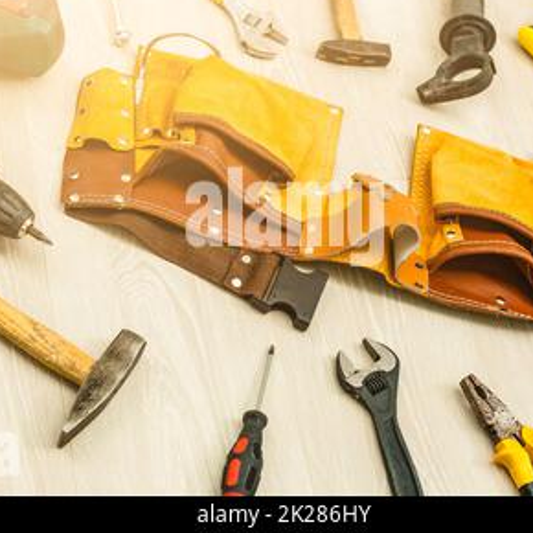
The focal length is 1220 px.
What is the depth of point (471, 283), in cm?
136.3
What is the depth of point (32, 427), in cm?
117.3
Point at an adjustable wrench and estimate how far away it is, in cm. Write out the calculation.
Pixel: (383, 412)
Edge pixels: (362, 342), (410, 495)
Apparent size = sqrt((410 - 362)^2 + (495 - 342)^2) = 160 px
Real size: about 16.5 cm
Depth = focal length * real size / apparent size = 1220 * 16.5 / 160 = 125.8 cm
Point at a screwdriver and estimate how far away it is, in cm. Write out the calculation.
Pixel: (249, 445)
Edge pixels: (236, 495), (274, 346)
Apparent size = sqrt((274 - 236)^2 + (495 - 346)^2) = 154 px
Real size: about 14.8 cm
Depth = focal length * real size / apparent size = 1220 * 14.8 / 154 = 117.2 cm
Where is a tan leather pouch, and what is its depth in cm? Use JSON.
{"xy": [508, 232], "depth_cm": 135.9}
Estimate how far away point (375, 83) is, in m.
1.546
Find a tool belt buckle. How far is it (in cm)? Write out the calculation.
Pixel: (293, 294)
Edge pixels: (256, 307), (328, 278)
Apparent size = sqrt((328 - 256)^2 + (307 - 278)^2) = 78 px
Real size: about 8.3 cm
Depth = focal length * real size / apparent size = 1220 * 8.3 / 78 = 129.8 cm
